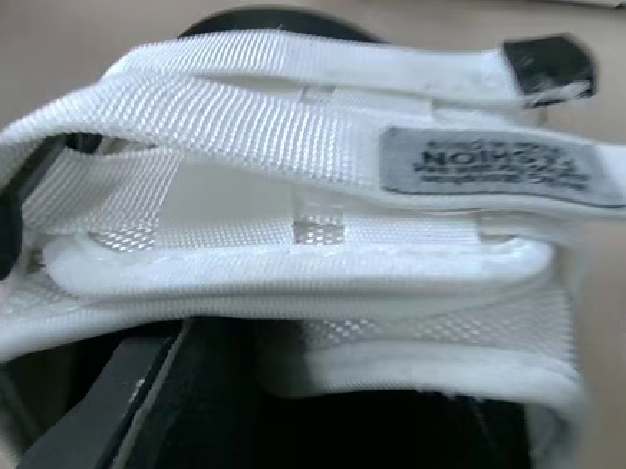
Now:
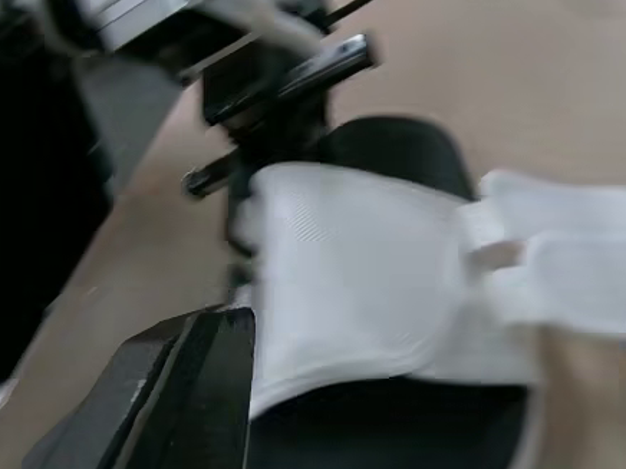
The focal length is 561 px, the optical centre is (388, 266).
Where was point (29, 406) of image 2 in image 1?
out of view
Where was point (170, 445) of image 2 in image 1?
on the gripper
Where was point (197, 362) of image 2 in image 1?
on the gripper
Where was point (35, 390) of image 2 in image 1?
out of view
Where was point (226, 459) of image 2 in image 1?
on the gripper
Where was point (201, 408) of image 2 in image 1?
on the gripper
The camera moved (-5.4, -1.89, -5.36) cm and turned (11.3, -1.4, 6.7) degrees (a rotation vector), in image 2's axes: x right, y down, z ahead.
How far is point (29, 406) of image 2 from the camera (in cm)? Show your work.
Same point in image 1: out of view, so can't triangulate
Depth ≈ 22.5 cm
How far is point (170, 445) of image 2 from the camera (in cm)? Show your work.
Same point in image 1: it moves with the camera, so can't triangulate
Depth ≈ 6.1 cm
